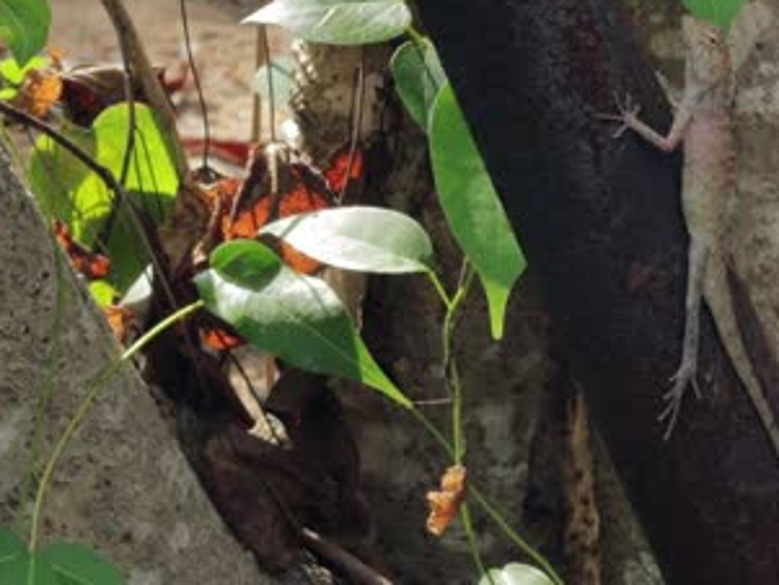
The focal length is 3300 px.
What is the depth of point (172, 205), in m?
0.94
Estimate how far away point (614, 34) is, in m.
0.79
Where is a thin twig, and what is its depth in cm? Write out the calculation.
Position in the image: (107, 182)
Edge pixels: (3, 102), (177, 306)
Size in the image = sqrt((177 - 3)^2 + (306 - 102)^2) = 268 px
Physical size ≈ 7.4 cm
Depth = focal length * physical size / size in the image = 3300 * 7.4 / 268 = 91.1 cm
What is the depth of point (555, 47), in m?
0.78
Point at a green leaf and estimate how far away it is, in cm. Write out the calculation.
Position in the image: (474, 205)
Edge pixels: (438, 94), (500, 337)
Size in the image = sqrt((500 - 438)^2 + (337 - 94)^2) = 251 px
Physical size ≈ 6.2 cm
Depth = focal length * physical size / size in the image = 3300 * 6.2 / 251 = 81.5 cm
